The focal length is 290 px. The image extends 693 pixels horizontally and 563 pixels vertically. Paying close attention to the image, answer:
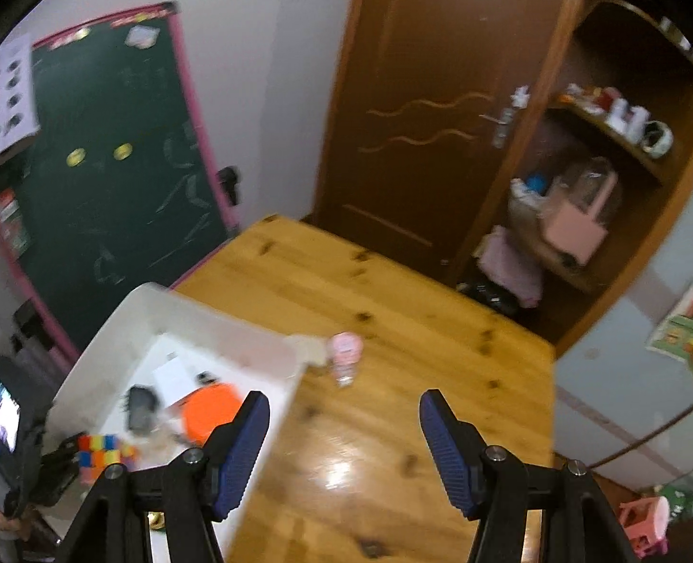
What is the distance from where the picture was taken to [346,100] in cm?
125.9

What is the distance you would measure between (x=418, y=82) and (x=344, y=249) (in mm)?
1011

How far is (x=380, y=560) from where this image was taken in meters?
0.209

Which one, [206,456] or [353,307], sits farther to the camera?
[353,307]

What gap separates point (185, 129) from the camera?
0.532 m

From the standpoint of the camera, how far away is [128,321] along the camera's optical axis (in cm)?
30.5

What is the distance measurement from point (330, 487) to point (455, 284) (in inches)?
55.15

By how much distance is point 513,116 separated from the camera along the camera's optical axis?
939 millimetres

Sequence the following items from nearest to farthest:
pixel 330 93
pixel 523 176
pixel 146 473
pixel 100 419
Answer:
pixel 146 473 → pixel 100 419 → pixel 523 176 → pixel 330 93

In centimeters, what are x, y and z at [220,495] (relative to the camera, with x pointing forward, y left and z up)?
(5.6, 3.3, -5.4)

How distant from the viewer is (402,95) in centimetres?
112.9

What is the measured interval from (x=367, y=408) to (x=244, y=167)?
40.05 inches

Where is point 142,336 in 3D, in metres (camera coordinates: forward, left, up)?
(0.335, 0.286, -0.067)

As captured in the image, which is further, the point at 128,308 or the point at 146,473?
the point at 128,308

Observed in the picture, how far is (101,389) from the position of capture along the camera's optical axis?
0.259m

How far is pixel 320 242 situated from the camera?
1.892ft

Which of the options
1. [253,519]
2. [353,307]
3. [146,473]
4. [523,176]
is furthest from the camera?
[523,176]

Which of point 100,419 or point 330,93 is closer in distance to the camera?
point 100,419

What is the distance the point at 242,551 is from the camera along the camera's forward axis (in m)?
0.194

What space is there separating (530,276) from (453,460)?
1137mm

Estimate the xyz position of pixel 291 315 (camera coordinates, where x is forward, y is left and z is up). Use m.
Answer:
(0.436, 0.083, -0.051)

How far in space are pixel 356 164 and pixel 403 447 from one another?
138.8cm

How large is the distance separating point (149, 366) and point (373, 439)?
0.317m
